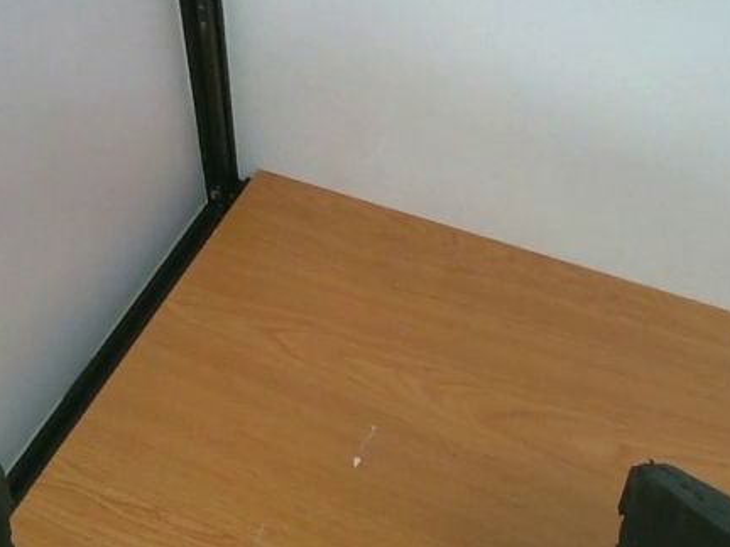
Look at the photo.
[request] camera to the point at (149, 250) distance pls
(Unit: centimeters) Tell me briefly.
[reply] 66.8cm from the camera.
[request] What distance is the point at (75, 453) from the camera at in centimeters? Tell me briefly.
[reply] Close to 50.4cm.
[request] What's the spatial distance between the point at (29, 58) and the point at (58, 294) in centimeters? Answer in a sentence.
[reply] I get 20.1cm.
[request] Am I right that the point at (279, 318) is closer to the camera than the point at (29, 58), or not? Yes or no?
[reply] No.
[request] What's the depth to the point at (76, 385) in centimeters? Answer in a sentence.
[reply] The point at (76, 385) sits about 59.8cm away.
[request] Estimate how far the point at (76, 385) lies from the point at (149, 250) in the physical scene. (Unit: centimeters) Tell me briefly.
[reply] Looks like 15.4cm.
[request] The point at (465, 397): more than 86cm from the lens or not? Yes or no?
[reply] No.
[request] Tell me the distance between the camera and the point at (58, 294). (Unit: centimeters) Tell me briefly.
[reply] About 54.0cm.
